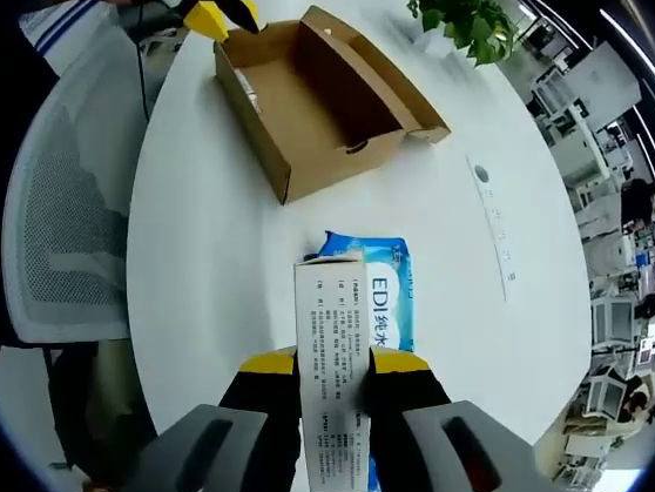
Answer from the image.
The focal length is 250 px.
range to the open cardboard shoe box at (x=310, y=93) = 35.3 centimeters.
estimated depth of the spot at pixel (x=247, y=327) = 25.4 centimeters.
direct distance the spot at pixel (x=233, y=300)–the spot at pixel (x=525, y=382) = 55.9 centimeters.
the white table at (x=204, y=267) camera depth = 25.8 centimeters.
